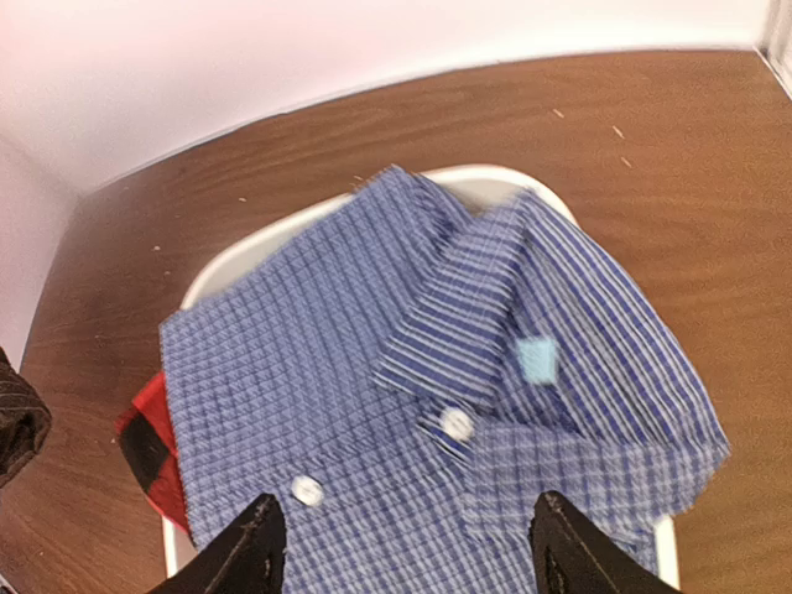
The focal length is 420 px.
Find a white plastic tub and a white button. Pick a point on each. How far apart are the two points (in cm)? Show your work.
White plastic tub: at (479, 186), depth: about 24.3 cm
White button: at (454, 421), depth: about 17.9 cm
Gap in the image plane: about 12.3 cm
Depth gap = 24.3 - 17.9 = 6.4 cm
Straight-line distance = sqrt(gap in the image plane^2 + depth gap^2) = sqrt(12.3^2 + 6.4^2) = 13.9 cm
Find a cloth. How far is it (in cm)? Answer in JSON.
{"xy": [323, 370], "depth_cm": 21.0}
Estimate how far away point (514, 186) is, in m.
0.234
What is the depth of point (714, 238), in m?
0.252
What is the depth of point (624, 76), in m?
0.342
